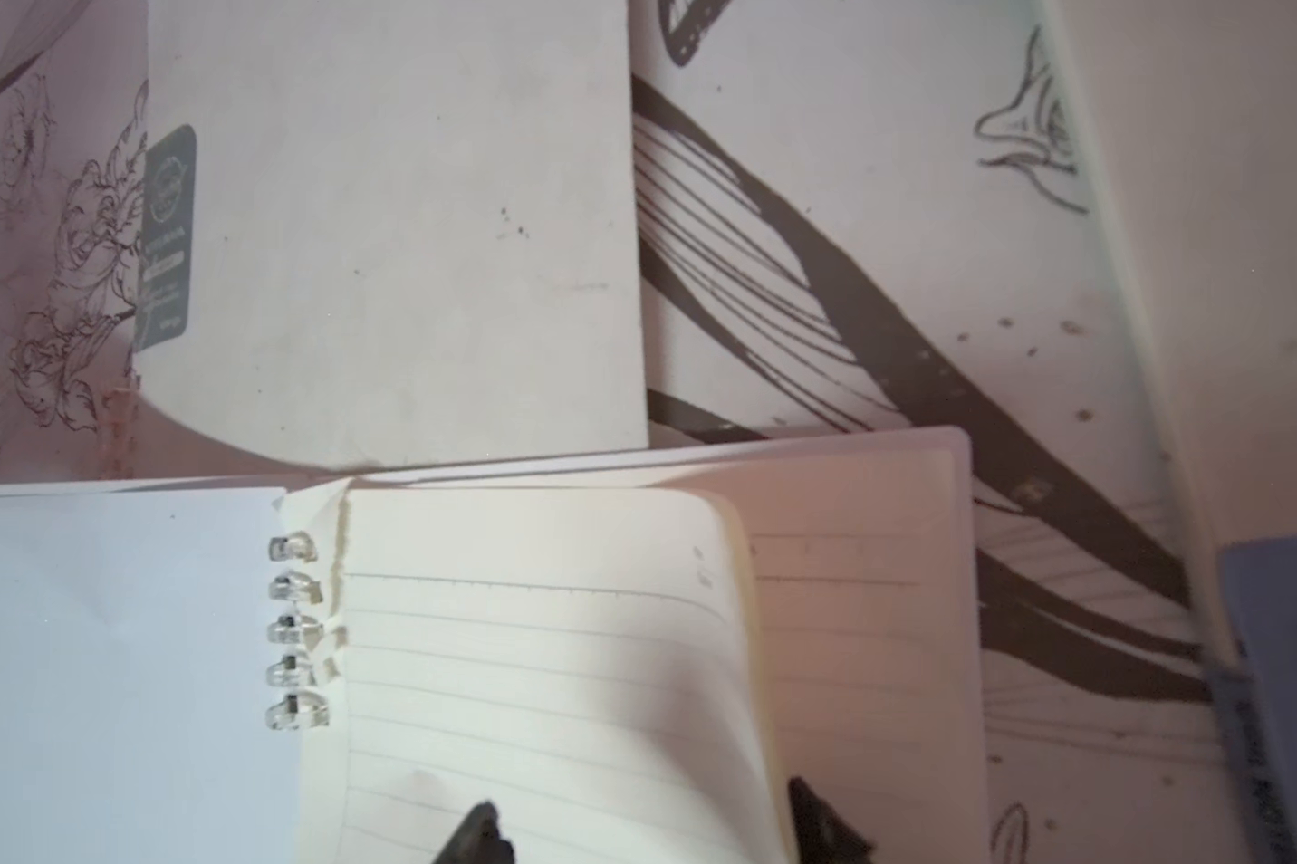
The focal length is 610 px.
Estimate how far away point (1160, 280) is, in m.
0.09
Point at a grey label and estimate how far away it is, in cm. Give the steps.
Location: (168, 206)
Edges: (161, 341), (174, 130)
Apparent span = √((174 - 161)² + (341 - 130)²) = 211 px
Real span ≈ 6.7 cm
Distance = focal length × real span / apparent span = 610 × 6.7 / 211 = 19.4 cm
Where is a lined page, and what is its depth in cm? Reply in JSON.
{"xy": [548, 651], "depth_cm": 12.2}
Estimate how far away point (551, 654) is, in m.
0.12
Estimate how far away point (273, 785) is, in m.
0.15
